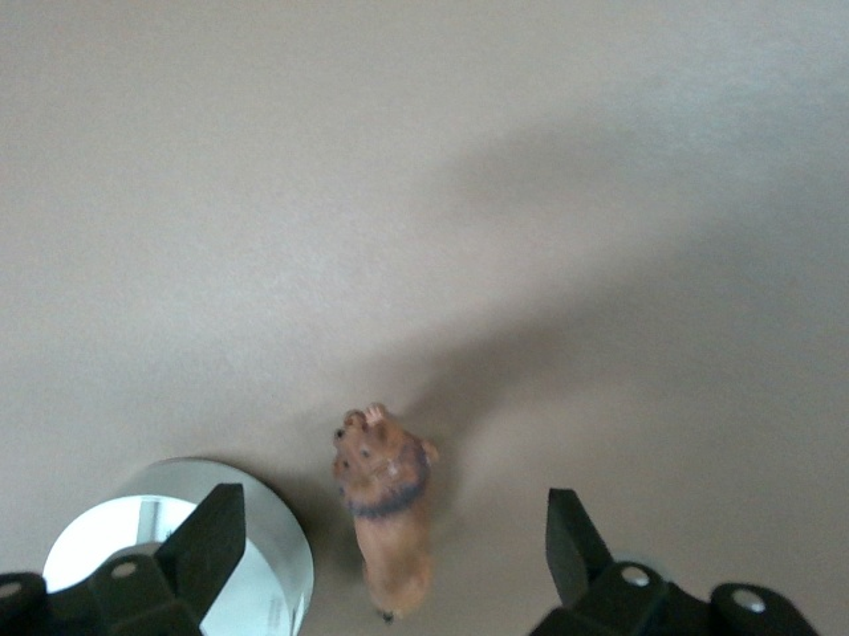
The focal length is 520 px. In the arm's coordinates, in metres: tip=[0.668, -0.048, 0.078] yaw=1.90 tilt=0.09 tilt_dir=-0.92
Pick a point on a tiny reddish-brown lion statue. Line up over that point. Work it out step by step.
Tiny reddish-brown lion statue: at (388, 510)
Where the gripper would land: (403, 493)
Offset right in the picture ≈ -0.005 m
Offset up in the picture ≈ -0.006 m
Picture right, in the arm's axes = (cos(yaw), sin(yaw)) = (cos(1.90), sin(1.90)) = (-0.323, 0.946)
Picture up, in the arm's axes = (-sin(yaw), cos(yaw)) = (-0.946, -0.323)
Move = offset right × picture right + offset up × picture up = -0.005 × (-0.323, 0.946) + (-0.006) × (-0.946, -0.323) = (0.007, -0.003) m
Target = tip + move = (0.668, -0.048) + (0.007, -0.003) = (0.675, -0.051) m
Distance to move = √(0.007² + (-0.003)²) = 0.008 m
Lined up before the move (within 0.02 m)? 0.008 < 0.02, so yes
